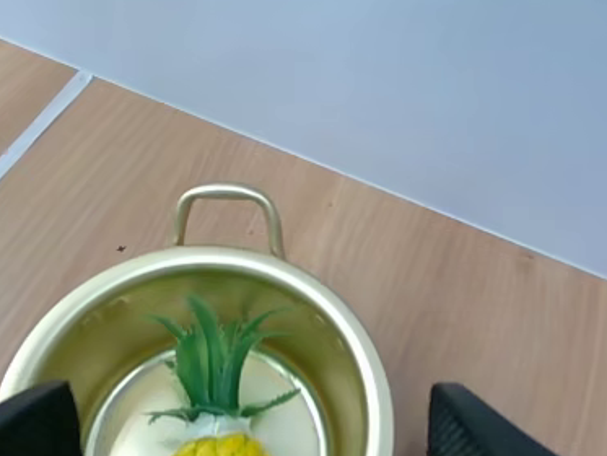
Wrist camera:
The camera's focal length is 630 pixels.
- How far apart, point to point, are the surface at (236,111) and the surface at (365,7)?
- About 5.5 inches.
- What depth would a depth sensor at the camera report for the surface at (529,388)?
- About 13.9 inches.
- Estimate the true distance between the surface at (529,388) and the surface at (547,46).
- About 7.4 inches.
- is the surface at (547,46) nearer to camera compared to the surface at (236,111)
Reply YES or NO.
- YES.
- Which is farther away in this picture, the surface at (365,7) or the surface at (113,201)?
- The surface at (113,201).
